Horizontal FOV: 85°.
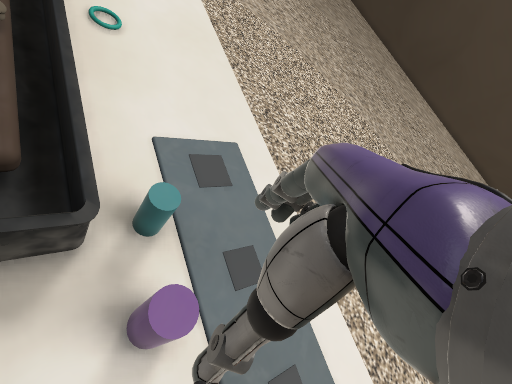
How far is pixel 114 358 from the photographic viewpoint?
1.089 feet

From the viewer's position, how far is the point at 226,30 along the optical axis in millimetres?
922

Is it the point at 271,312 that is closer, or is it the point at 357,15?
the point at 271,312

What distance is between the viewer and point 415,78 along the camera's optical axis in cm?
221.4

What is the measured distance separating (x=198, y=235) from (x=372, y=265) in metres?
0.425

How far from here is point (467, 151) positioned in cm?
198.3

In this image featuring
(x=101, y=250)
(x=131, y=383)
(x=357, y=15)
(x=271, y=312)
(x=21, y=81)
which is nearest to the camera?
(x=271, y=312)

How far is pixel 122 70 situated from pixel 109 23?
14.5 centimetres

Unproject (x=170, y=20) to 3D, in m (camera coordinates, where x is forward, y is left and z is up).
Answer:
(0.758, 0.233, 0.467)

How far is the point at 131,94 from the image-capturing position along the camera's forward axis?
0.551 metres

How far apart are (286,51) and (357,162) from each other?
116.1cm

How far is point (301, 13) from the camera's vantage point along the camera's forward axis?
1498 mm

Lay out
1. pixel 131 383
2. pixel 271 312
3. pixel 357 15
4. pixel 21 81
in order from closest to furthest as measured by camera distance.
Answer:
pixel 271 312 < pixel 131 383 < pixel 21 81 < pixel 357 15

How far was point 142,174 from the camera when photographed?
47.5 centimetres

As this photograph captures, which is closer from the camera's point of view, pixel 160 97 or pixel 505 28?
pixel 160 97

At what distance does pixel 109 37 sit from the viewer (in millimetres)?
596

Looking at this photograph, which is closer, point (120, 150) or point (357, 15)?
point (120, 150)

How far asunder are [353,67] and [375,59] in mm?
546

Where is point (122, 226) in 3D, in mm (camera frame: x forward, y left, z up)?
(414, 199, -51)

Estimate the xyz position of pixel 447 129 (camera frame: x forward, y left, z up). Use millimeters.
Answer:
(2068, -1423, 464)

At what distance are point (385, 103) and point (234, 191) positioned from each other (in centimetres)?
131.2

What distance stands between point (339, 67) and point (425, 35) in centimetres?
130.1

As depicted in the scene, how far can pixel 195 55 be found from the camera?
740mm
